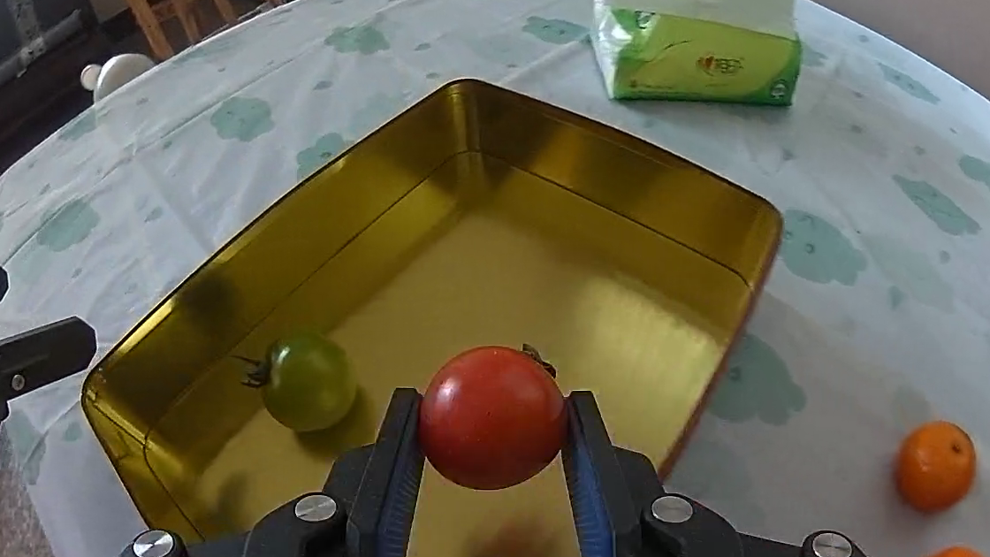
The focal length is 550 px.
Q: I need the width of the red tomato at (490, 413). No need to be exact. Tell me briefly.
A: In reality, the red tomato at (490, 413) is 30 millimeters wide.
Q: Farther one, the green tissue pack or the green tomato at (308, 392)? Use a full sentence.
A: Given the green tissue pack and the green tomato at (308, 392), the farther one from the lens is the green tissue pack.
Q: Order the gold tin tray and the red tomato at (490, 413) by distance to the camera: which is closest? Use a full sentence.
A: Comparing how far the gold tin tray and the red tomato at (490, 413) are from the camera, the nearer is the red tomato.
